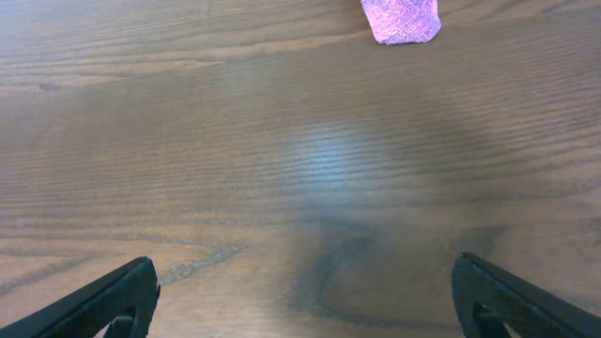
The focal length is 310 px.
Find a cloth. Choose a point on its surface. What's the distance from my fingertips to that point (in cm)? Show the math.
Where the fingertips would meet: at (297, 279), depth ≈ 9.5 cm
Cloth: at (404, 20), depth ≈ 25.0 cm
Forward = object depth − fingertip depth = 25.0 − 9.5 = 15.5 cm
Right of the fingertips ≈ 8.8 cm
Down from the fingertips ≈ -15.7 cm
Distance = √(forward² + right² + down²) = √(15.5² + 8.8² + (-15.7)²) = 23.8 cm
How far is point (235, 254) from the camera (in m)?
0.194
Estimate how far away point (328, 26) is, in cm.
29.1
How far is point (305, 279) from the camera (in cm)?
18.0
